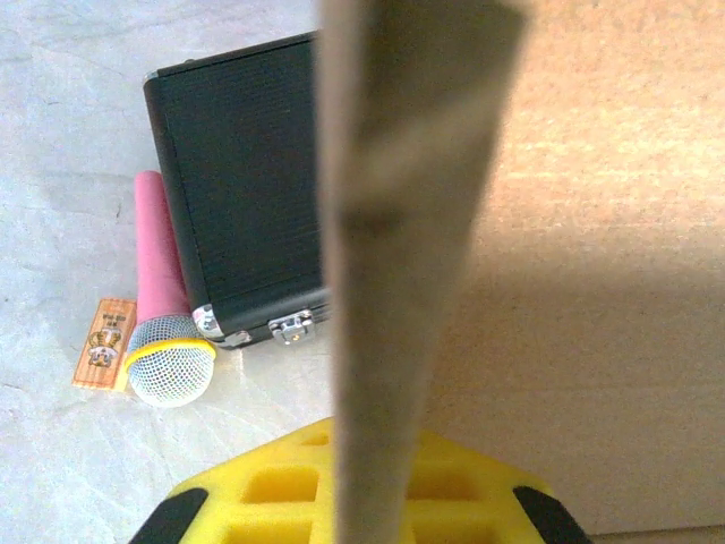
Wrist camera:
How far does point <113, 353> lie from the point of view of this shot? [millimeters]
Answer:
289
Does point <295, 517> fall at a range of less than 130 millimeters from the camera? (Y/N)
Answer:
Y.
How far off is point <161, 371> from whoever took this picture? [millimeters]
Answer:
252
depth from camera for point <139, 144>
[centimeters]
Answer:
37.1
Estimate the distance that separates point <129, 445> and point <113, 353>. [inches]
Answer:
2.4
